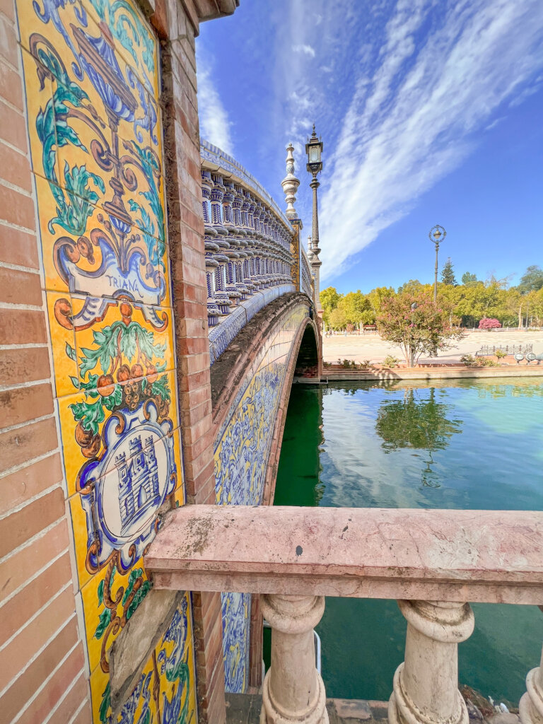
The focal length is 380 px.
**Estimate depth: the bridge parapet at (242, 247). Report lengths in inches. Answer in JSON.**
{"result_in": 84.3}

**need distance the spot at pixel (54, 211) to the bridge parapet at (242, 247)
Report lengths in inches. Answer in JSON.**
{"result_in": 59.2}

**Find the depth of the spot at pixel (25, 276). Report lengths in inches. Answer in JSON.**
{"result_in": 26.0}

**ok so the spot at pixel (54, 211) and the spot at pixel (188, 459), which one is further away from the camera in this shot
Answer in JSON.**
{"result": "spot at pixel (188, 459)"}

